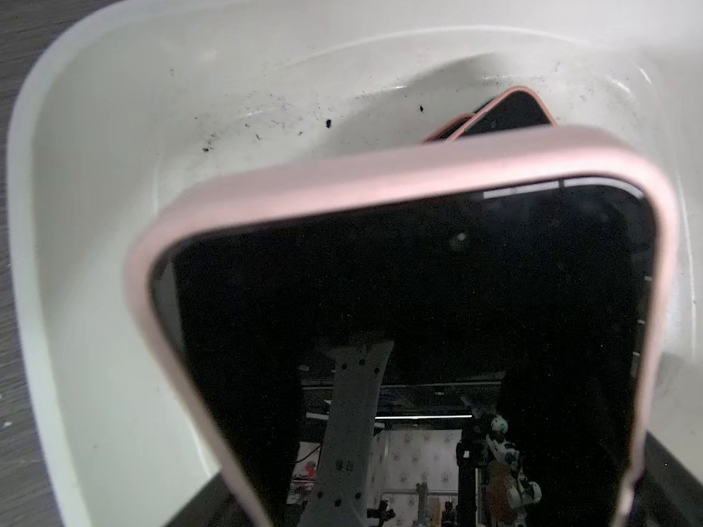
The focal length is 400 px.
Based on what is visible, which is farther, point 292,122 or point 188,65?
point 292,122

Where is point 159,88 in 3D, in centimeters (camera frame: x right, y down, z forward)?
(-9.1, -8.2, 21.7)

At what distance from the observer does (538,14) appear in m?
0.193

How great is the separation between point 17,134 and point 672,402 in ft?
1.165

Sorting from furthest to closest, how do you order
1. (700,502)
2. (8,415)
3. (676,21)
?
1. (8,415)
2. (676,21)
3. (700,502)

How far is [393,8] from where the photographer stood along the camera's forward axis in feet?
0.598

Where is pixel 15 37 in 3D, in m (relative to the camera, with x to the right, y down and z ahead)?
(-0.172, -0.113, 0.246)

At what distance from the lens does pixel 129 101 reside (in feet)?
0.698

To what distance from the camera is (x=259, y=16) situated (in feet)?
0.578

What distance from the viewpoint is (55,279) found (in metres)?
0.187

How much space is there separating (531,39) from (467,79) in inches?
1.72

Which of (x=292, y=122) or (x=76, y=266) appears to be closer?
(x=76, y=266)

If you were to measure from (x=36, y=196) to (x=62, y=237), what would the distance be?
1.9 cm

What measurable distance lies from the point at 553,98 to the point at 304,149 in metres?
0.160

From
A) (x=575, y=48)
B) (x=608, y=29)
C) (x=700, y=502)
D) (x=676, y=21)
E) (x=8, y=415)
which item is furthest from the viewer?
(x=8, y=415)

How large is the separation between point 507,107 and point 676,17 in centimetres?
9.8

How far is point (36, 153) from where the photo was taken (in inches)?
6.95

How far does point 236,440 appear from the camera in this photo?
68mm

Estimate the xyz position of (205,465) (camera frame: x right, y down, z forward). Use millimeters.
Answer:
(-78, 105, 259)

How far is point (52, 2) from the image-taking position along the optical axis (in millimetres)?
243

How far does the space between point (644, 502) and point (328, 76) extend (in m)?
0.227

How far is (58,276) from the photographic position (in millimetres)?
189

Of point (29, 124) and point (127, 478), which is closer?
point (29, 124)
